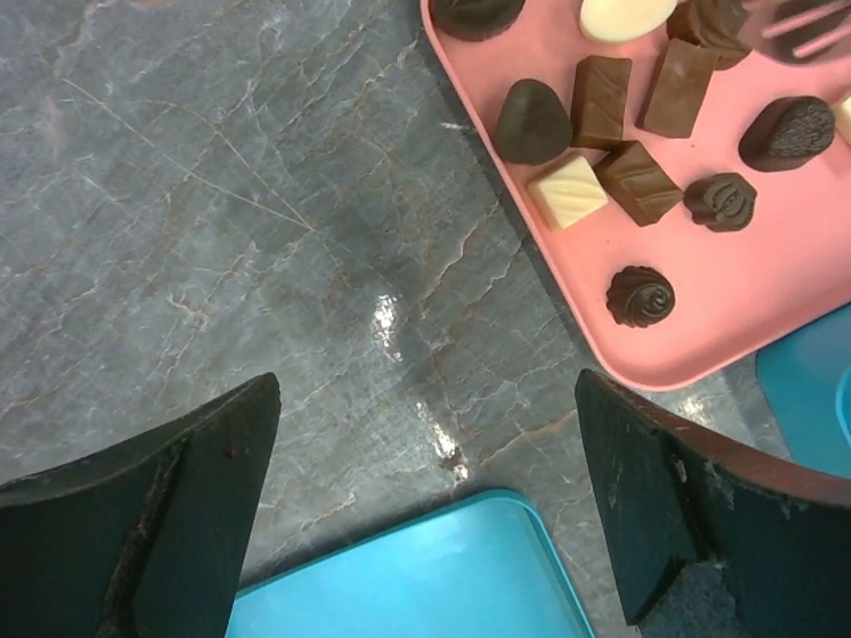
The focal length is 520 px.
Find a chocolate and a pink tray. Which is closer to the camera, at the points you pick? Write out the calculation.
Chocolate: pixel (793, 129), depth ≈ 21.4 cm
Pink tray: pixel (749, 286), depth ≈ 24.2 cm
Comparison: 21.4 < 24.2
Answer: chocolate
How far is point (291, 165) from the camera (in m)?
0.236
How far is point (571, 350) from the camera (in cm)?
25.1
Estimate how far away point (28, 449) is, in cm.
26.2
